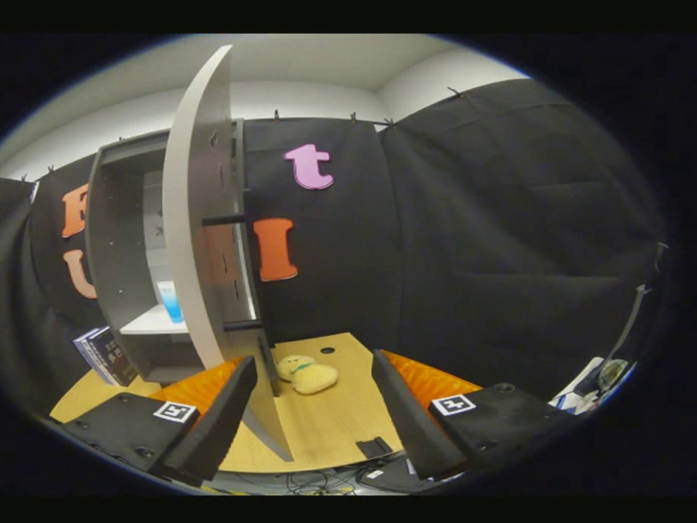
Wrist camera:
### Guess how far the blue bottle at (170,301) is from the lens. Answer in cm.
45.8

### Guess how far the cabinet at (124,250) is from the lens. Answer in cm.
46.1

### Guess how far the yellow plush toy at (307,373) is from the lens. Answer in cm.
62.3

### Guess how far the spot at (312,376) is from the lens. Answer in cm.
62.0

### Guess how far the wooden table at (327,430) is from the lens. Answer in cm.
45.8

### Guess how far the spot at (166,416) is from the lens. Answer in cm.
5.2

